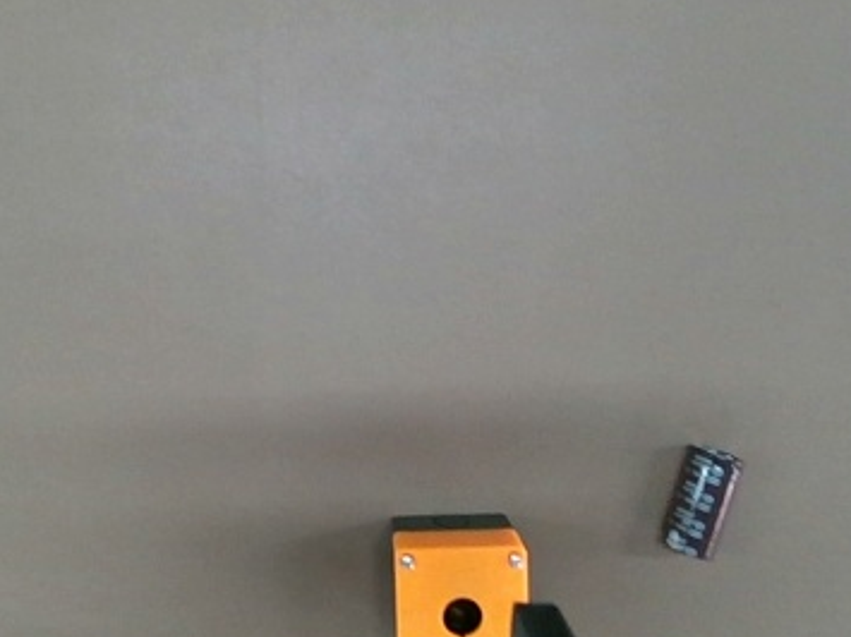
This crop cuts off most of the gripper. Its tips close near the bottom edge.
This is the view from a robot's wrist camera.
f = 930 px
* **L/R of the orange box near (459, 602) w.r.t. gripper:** right
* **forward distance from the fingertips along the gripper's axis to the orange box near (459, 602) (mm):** 340
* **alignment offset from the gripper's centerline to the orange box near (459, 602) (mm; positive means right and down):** (99, 157)
